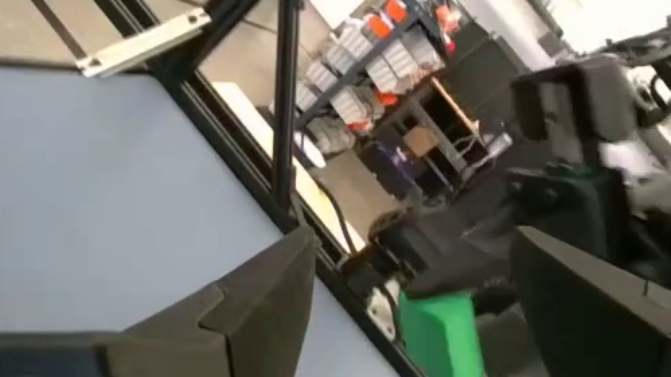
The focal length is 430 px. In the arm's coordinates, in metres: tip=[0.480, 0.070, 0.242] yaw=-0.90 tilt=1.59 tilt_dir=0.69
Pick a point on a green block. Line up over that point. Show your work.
Green block: pixel (440, 337)
Where the gripper would land: below the picture
Error right in the picture: about 0.057 m
Error up in the picture: about 0.040 m
Picture right, in the arm's axes = (cos(yaw), sin(yaw)) = (cos(-0.90), sin(-0.90)) = (0.622, -0.783)
Picture up, in the arm's axes = (-sin(yaw), cos(yaw)) = (0.783, 0.622)
Move = error right * picture right + error up * picture up = 0.057 * (0.622, -0.783) + 0.040 * (0.783, 0.622) = (0.067, -0.020) m
Goal = tip + move = (0.480, 0.070) + (0.067, -0.020) = (0.547, 0.050) m
Length of the move = sqrt(0.067^2 + (-0.020)^2) = 0.070 m
Lined up before moving (within 0.02 m)? 0.070 >= 0.02, so no
